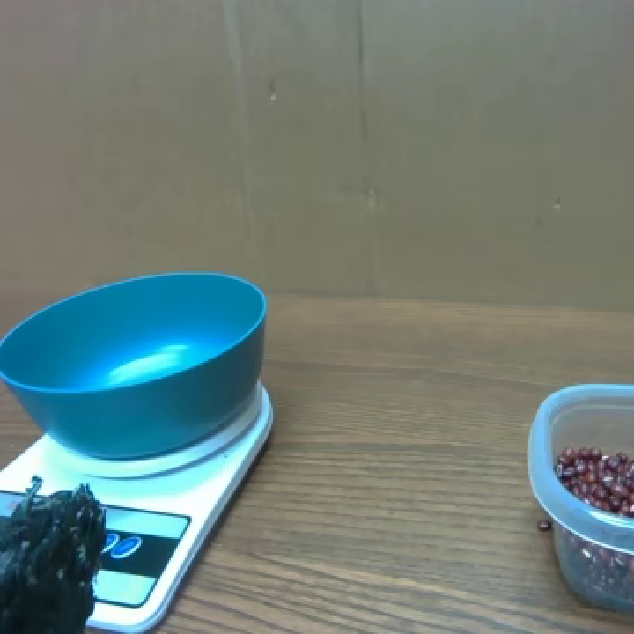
**How far to the side of the end effector does the white scale at (x=166, y=493) lie, in millimeters? No need to be exact. Use signs: + is right.**
-132

**how far left-right is the blue bowl at (x=131, y=363) relative to the hand
Answer in millimeters. No need to be exact. Use signs: + is right.**
-198

**Give the depth of the blue bowl at (x=131, y=363) relative to the camera. Answer in millimeters. No need to be exact.**
439

